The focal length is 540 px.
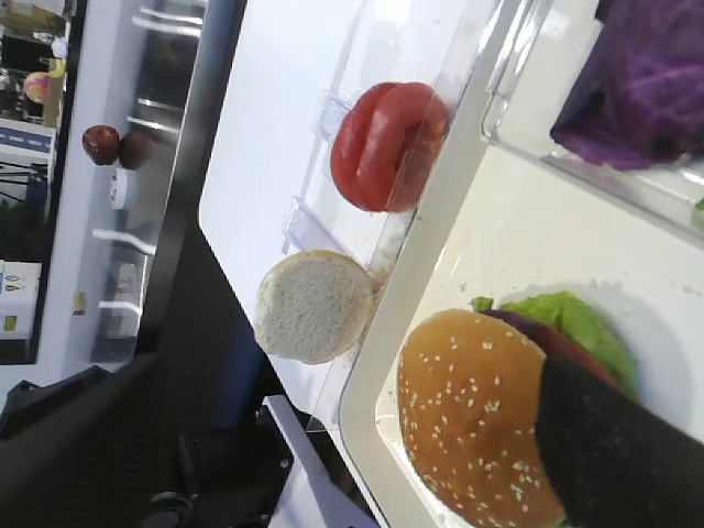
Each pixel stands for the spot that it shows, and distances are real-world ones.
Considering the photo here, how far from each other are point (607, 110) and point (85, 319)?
64.86 inches

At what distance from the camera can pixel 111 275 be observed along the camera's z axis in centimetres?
121.4

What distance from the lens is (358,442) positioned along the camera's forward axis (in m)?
0.366

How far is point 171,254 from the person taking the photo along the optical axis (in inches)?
33.59

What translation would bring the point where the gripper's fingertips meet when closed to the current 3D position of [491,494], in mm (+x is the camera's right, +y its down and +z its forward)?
(52, 61, 88)

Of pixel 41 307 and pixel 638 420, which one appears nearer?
pixel 638 420

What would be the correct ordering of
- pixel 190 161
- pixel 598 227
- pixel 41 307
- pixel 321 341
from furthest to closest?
1. pixel 41 307
2. pixel 190 161
3. pixel 321 341
4. pixel 598 227

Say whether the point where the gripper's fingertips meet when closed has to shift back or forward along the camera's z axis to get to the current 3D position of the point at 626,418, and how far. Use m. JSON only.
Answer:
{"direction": "back", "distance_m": 0.030}

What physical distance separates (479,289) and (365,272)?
8.9 cm

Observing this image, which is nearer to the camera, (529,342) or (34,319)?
(529,342)

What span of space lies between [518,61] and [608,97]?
0.076 meters

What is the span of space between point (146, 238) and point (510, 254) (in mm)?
759

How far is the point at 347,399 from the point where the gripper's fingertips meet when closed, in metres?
0.260

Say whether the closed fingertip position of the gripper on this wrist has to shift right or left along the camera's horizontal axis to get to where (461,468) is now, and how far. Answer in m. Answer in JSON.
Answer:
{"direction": "right", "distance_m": 0.042}

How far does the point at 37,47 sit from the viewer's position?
436.7 cm

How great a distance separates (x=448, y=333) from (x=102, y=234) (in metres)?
1.323

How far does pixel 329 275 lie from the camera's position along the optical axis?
1.176ft

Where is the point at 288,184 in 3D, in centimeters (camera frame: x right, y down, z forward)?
(-6.6, -6.3, 53.2)

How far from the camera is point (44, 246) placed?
5.008 feet

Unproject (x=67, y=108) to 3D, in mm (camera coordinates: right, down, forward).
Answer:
(-737, -357, 1391)

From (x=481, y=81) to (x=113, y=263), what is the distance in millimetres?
1085

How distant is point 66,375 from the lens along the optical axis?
1668 mm

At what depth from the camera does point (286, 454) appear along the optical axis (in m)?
0.530

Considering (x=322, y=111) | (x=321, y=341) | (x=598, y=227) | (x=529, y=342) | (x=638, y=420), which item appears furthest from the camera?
(x=322, y=111)

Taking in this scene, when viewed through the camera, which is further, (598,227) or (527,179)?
(527,179)

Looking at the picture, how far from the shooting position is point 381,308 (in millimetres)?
345

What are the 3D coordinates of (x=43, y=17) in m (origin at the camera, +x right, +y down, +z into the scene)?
(-2.506, -1.854, 4.352)
